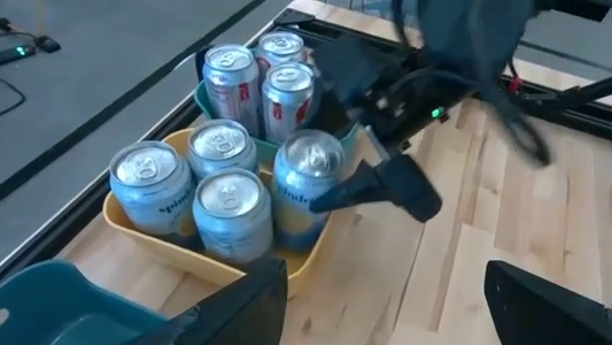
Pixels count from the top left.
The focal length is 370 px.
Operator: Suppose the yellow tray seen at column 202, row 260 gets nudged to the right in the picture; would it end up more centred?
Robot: yes
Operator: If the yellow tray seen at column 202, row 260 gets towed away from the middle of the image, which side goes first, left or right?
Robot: left
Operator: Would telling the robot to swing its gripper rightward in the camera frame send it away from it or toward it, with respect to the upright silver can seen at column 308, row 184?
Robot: away from it
